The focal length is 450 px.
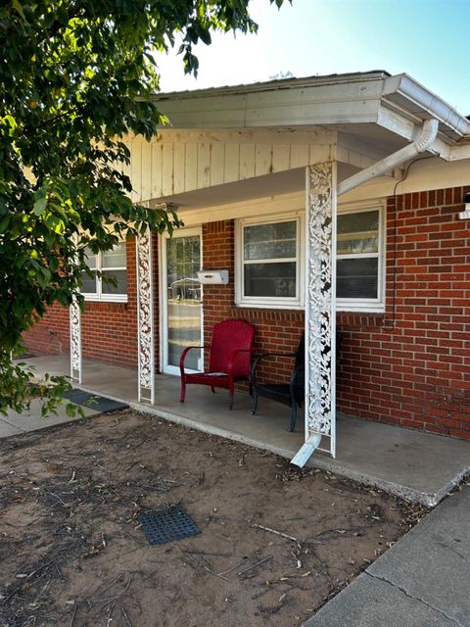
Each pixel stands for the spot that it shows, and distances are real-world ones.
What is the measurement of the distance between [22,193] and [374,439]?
3.46 m

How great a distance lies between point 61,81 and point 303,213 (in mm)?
3281

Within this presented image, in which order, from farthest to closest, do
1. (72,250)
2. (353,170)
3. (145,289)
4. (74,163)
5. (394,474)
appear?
(145,289) → (353,170) → (394,474) → (74,163) → (72,250)

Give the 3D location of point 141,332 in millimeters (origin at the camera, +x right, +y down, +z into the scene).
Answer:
(-1122, 229, 5391)

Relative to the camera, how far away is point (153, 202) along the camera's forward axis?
5297mm

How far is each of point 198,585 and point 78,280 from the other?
1643mm

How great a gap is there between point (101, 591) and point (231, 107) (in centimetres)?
322

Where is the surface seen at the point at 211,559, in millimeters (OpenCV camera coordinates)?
(-134, 1371, 2502)

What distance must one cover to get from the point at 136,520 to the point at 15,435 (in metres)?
2.24

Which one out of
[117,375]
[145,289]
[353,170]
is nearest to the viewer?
[353,170]

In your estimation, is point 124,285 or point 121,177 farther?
point 124,285

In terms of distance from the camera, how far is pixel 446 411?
13.5 feet

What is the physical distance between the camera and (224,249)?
5.93m

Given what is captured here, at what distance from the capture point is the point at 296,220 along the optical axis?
5.24 meters

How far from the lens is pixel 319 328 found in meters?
3.69

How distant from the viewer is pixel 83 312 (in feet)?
7.40

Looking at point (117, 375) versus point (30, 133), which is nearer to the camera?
point (30, 133)

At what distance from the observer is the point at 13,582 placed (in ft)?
7.60

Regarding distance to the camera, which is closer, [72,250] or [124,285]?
[72,250]

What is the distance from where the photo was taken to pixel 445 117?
306 centimetres

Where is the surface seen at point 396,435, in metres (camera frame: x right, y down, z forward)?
(1.49, 1.13, 4.15)

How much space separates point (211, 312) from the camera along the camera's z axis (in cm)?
618

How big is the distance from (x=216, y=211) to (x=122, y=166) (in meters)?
1.30
